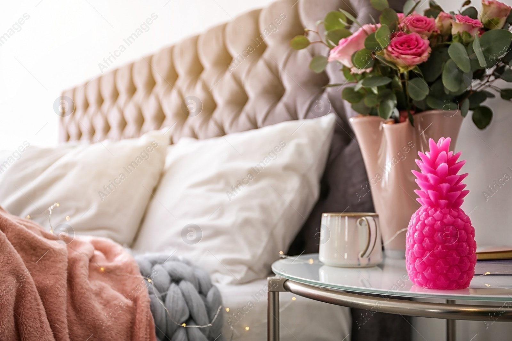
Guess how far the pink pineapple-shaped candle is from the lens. That's 29.1 in.
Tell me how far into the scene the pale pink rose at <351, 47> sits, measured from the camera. Around 37.7 in.
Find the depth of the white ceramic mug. Estimated at 36.8 in.
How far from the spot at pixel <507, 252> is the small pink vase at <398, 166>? About 9.0 in apart.
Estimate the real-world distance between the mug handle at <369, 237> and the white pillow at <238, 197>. Around 12.4 in, point to point.
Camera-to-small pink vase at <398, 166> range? 39.4 in, roughly.
